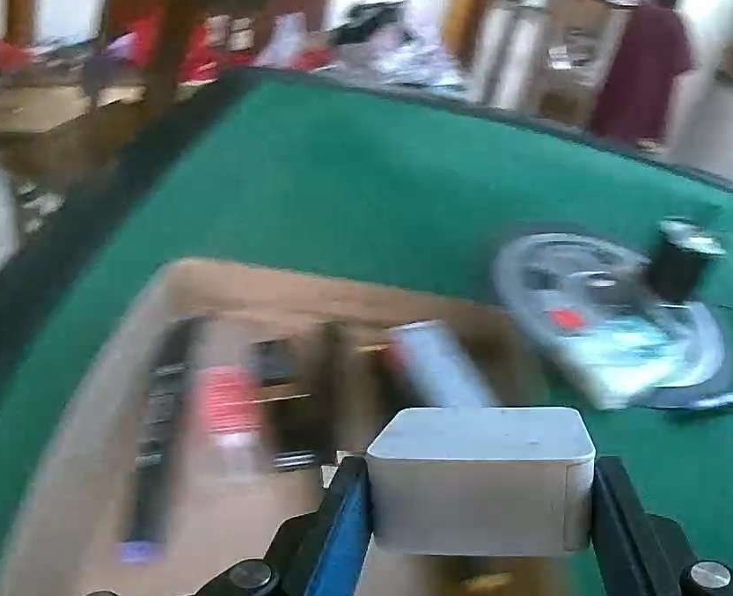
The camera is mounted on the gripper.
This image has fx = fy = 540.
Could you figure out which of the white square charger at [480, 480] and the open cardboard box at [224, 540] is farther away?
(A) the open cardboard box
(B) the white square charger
A
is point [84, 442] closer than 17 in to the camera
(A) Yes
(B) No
A
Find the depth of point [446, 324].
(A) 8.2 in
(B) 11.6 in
B
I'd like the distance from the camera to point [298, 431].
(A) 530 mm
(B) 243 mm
B
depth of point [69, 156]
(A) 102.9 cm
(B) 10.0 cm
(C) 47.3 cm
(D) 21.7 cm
A
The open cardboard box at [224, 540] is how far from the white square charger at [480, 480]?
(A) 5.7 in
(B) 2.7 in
A
